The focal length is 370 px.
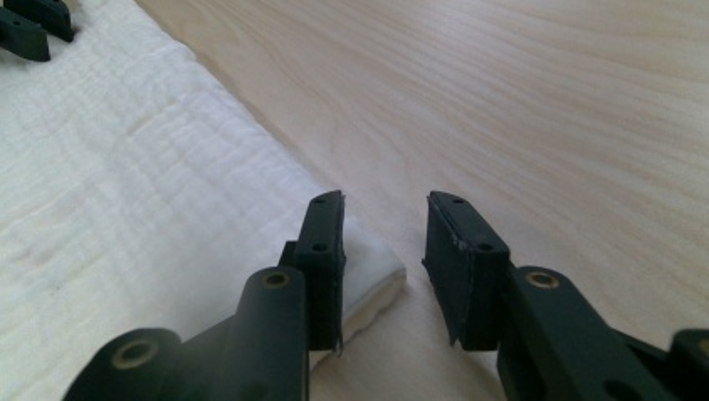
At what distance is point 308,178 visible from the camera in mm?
136

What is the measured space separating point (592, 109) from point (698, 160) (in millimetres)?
36

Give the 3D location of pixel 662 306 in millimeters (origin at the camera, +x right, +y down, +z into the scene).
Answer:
(86, 30, 102)

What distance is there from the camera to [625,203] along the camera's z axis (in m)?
0.118

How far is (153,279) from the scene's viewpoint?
0.417 feet

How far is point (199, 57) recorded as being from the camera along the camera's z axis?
202mm

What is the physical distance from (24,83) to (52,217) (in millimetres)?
113

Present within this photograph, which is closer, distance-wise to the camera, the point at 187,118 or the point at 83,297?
the point at 83,297

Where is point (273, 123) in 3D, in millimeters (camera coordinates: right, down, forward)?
(-37, -35, 165)

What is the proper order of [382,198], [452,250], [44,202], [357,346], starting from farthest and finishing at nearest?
[44,202] > [382,198] > [357,346] > [452,250]

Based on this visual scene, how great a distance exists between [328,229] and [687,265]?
0.350 ft

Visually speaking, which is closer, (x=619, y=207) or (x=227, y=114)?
(x=619, y=207)

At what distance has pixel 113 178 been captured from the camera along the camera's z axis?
156 mm

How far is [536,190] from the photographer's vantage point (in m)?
0.126

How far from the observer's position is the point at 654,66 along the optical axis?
0.467 feet

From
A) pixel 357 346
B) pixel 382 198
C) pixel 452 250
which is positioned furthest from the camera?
pixel 382 198

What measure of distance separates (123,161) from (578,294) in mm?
173

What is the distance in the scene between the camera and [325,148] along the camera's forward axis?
0.498 ft

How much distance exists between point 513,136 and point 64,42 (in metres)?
0.266

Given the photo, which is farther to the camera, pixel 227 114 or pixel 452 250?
pixel 227 114

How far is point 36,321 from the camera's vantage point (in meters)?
0.130

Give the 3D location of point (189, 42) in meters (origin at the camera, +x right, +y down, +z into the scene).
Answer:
(-0.097, -0.092, 0.211)
